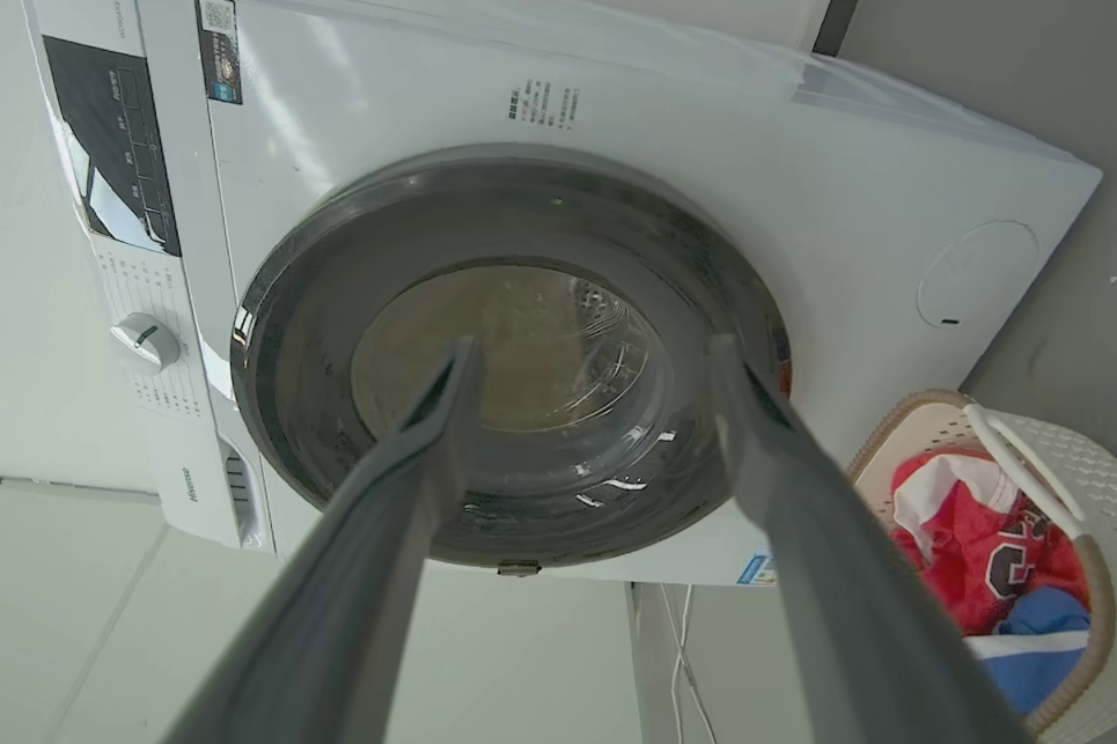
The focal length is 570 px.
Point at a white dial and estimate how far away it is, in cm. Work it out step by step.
Position in the image: (146, 343)
Opposite edges: (127, 317), (164, 367)
Apparent size = sqrt((164 - 127)^2 + (367 - 317)^2) = 62 px
True size ≈ 5.3 cm
Distance = focal length * true size / apparent size = 570 * 5.3 / 62 = 48.7 cm
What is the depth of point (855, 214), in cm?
46.2
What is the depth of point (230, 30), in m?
0.36
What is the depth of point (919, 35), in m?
0.75
